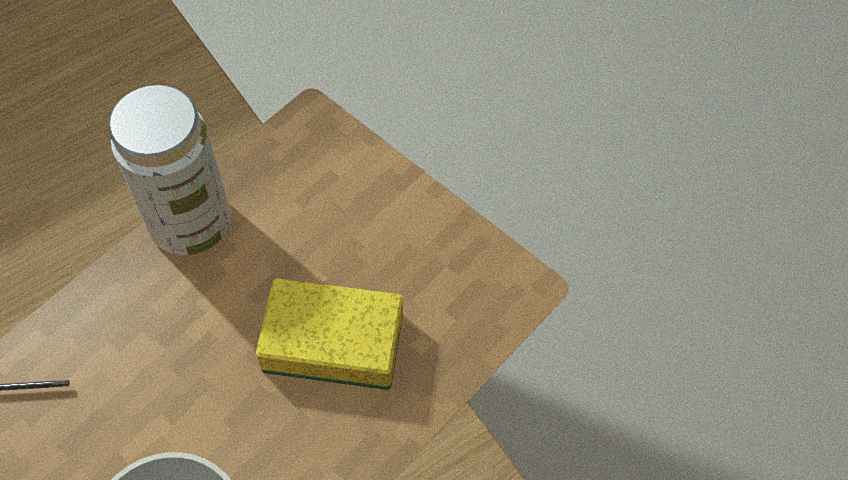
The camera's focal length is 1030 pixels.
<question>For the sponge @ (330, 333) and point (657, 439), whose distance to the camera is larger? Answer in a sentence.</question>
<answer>Point (657, 439) is further away.</answer>
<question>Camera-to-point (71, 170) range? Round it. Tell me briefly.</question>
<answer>Close to 81cm.</answer>
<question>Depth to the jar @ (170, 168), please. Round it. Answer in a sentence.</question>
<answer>Its depth is about 67cm.</answer>
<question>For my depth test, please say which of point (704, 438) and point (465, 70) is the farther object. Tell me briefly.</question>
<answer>Probably point (465, 70).</answer>
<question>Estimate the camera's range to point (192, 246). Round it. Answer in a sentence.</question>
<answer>That's 76cm.</answer>
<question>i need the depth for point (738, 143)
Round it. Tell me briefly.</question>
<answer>Approximately 178cm.</answer>
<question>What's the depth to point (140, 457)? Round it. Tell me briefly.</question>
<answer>Maybe 70cm.</answer>
